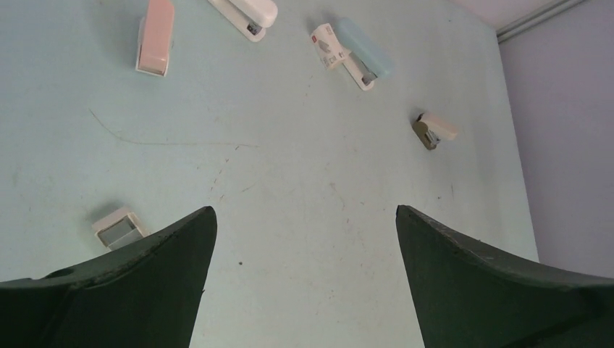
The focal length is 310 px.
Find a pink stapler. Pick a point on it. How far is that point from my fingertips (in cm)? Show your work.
Where the fingertips would meet: at (305, 212), depth ≈ 14.9 cm
Pink stapler: at (156, 22), depth ≈ 27.5 cm
Forward = object depth - fingertip depth = 27.5 - 14.9 = 12.6 cm
Right of the fingertips ≈ -13.4 cm
Down from the fingertips ≈ -15.4 cm
Total distance = √(forward² + right² + down²) = √(12.6² + (-13.4)² + (-15.4)²) = 24.0 cm
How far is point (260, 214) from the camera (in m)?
0.350
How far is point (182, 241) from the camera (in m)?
0.110
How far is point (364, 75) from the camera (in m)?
0.472
